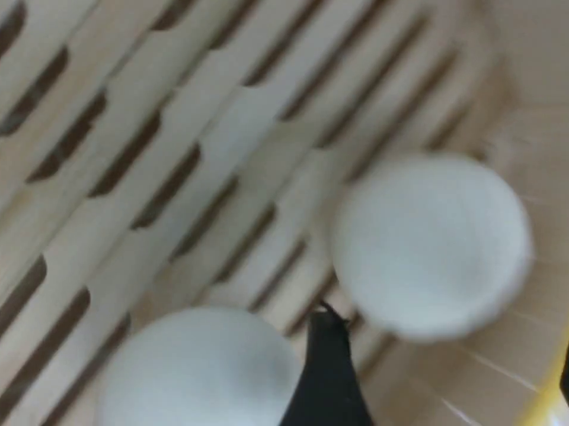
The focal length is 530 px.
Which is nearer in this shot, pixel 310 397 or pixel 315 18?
pixel 310 397

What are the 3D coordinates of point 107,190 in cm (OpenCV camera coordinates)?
(-4.8, -0.6, 14.4)

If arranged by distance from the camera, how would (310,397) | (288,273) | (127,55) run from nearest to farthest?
(310,397) < (127,55) < (288,273)

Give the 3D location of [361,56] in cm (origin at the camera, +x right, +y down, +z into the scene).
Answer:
(2.2, -4.6, 15.9)

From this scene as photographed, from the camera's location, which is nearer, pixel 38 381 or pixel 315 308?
pixel 38 381

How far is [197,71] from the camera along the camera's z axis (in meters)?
0.147

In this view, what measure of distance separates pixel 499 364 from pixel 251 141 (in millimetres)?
97

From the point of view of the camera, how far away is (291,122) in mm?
156

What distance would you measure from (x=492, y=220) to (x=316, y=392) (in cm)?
7.5

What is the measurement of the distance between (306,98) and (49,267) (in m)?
0.087

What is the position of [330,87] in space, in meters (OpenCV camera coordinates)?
(0.013, -0.037, 0.159)

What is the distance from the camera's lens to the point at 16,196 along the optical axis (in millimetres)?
137

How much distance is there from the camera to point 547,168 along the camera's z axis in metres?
0.157

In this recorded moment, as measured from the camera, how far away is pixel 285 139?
15.6 centimetres

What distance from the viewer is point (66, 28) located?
134 millimetres

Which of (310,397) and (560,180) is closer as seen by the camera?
(310,397)

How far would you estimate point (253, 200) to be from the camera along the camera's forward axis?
156 mm

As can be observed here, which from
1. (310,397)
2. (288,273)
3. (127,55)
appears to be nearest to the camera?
(310,397)

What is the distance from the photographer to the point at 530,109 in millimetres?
162

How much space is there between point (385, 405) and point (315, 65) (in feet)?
0.360

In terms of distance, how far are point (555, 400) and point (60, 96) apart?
151 mm

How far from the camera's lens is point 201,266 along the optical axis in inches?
6.05
